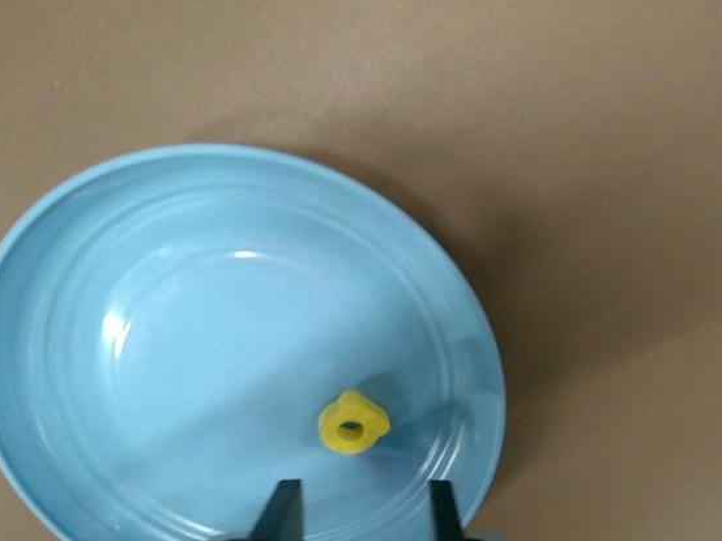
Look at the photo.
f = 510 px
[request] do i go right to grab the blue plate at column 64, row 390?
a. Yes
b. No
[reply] b.
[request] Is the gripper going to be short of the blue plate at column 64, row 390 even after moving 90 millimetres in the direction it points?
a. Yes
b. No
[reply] b.
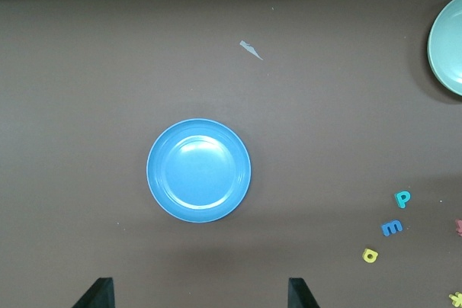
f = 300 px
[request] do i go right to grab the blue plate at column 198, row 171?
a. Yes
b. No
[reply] b.
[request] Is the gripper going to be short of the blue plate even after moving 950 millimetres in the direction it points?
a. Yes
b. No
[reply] b.
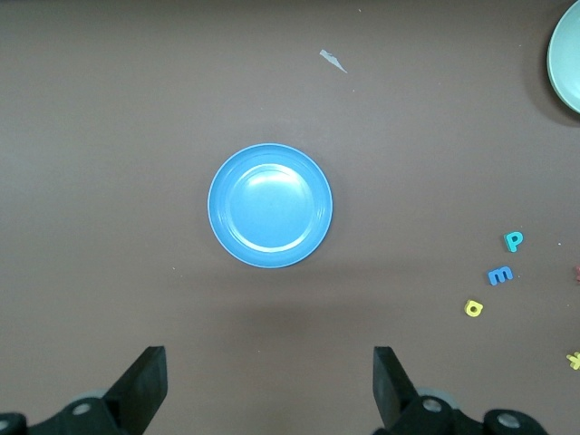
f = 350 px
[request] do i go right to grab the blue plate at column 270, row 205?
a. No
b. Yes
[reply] a.
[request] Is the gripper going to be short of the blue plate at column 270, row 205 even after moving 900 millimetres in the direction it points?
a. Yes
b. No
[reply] b.
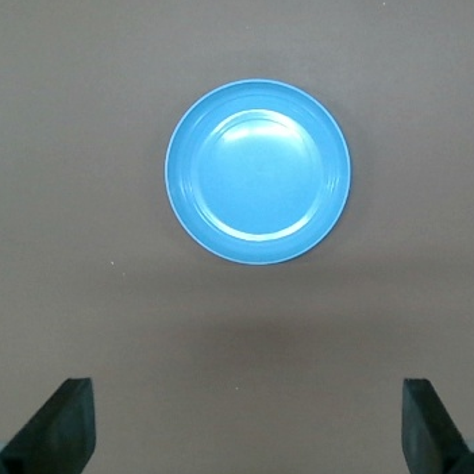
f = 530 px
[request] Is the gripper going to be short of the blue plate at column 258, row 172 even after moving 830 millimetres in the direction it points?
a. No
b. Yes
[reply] a.
